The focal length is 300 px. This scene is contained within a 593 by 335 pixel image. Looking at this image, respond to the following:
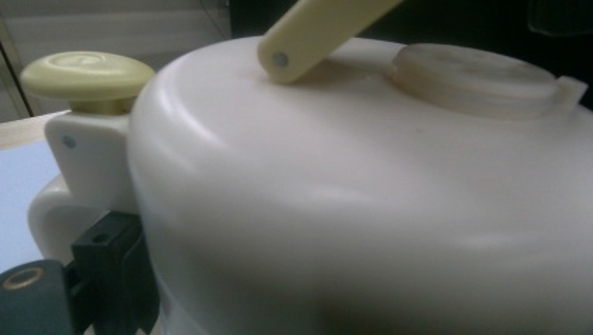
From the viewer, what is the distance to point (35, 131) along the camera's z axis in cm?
28.4

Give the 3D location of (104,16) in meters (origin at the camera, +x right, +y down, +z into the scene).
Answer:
(-0.708, -0.559, 1.106)

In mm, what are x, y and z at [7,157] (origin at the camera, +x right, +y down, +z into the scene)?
(-202, -8, 211)

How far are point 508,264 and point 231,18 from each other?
1.468 m

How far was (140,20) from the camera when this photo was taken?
1189 millimetres

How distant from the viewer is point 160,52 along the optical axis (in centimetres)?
129.0

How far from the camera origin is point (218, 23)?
4.614 feet

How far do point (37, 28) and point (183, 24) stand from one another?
19.91 inches

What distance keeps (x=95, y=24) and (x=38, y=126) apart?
1.062 metres

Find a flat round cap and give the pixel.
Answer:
[474,77]

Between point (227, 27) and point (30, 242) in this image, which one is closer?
point (30, 242)

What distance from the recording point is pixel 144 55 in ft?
4.130

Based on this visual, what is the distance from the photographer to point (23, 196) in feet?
0.596

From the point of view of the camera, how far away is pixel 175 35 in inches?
51.18

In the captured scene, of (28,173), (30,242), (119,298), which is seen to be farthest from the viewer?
(28,173)

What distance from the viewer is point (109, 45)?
3.804 feet

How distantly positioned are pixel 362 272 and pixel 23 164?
258mm

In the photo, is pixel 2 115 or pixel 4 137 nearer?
pixel 4 137
